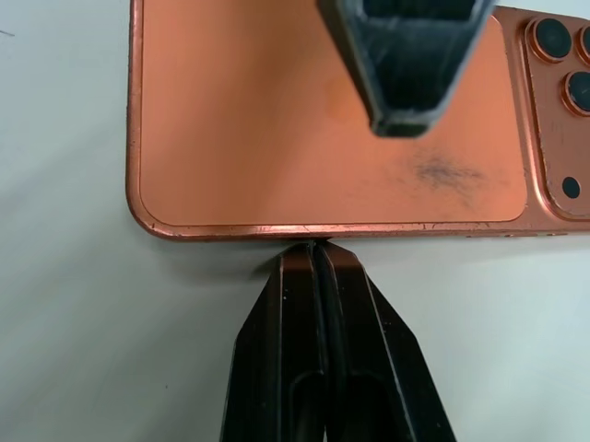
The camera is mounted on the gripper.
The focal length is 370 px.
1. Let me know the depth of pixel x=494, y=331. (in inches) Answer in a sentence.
Looking through the camera, pixel x=494, y=331 is about 4 inches away.
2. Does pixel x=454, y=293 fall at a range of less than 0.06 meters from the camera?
No
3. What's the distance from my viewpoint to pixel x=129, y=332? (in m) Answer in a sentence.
Measured from the camera, pixel x=129, y=332 is 0.09 meters away.
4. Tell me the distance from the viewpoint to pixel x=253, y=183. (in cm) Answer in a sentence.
Pixel x=253, y=183 appears at a camera distance of 9 centimeters.
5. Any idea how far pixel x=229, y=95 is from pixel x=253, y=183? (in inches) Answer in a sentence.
The actual distance between pixel x=229, y=95 and pixel x=253, y=183 is close to 1 inch.
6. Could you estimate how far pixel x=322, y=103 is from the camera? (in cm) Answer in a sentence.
In camera coordinates, pixel x=322, y=103 has a depth of 9 centimeters.
